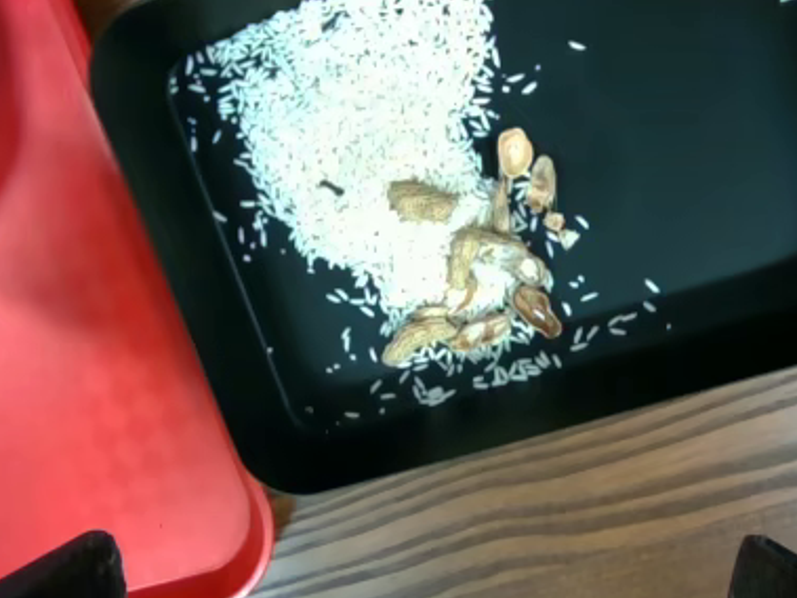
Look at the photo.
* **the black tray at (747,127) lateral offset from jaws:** Right: 4.7 inches.
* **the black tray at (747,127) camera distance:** 9.9 inches.
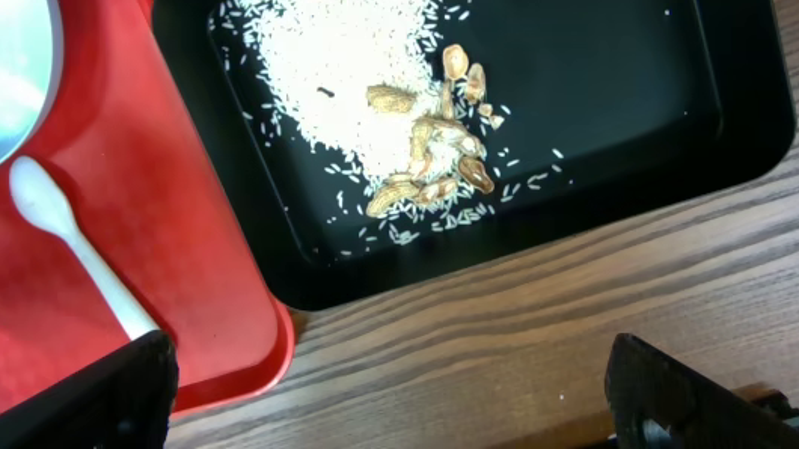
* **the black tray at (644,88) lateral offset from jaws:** Right: 5.2 inches.
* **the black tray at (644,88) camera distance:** 10.1 inches.
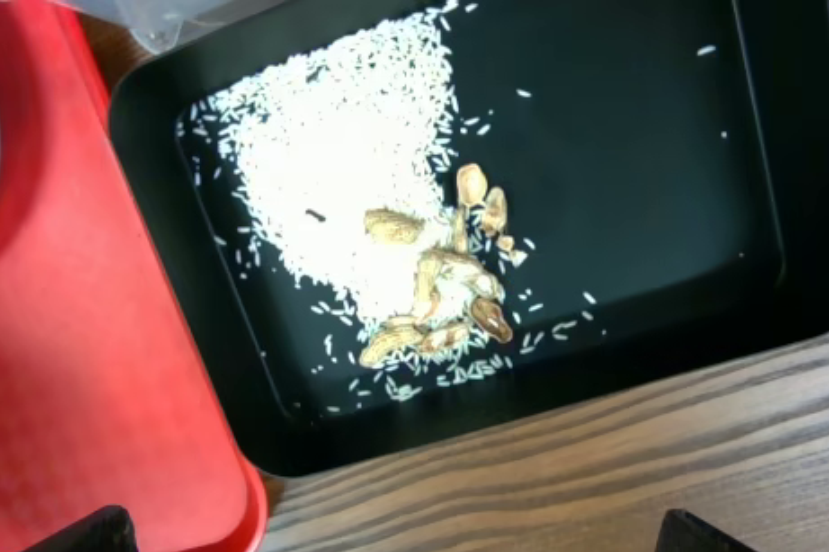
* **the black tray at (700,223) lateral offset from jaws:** Right: 5.3 inches.
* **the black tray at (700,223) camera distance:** 10.1 inches.
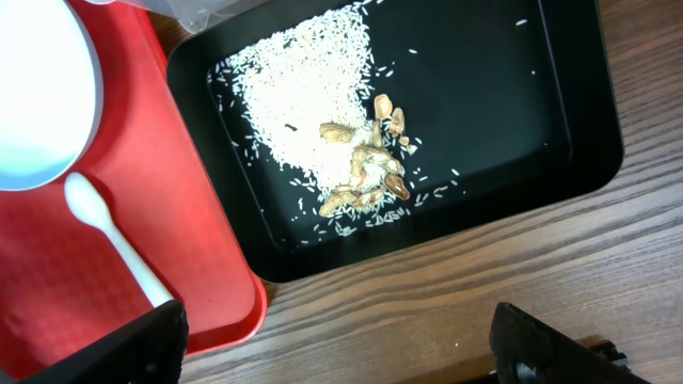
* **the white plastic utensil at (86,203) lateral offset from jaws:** Left: 8.7 inches.
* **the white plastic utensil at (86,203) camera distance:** 11.7 inches.
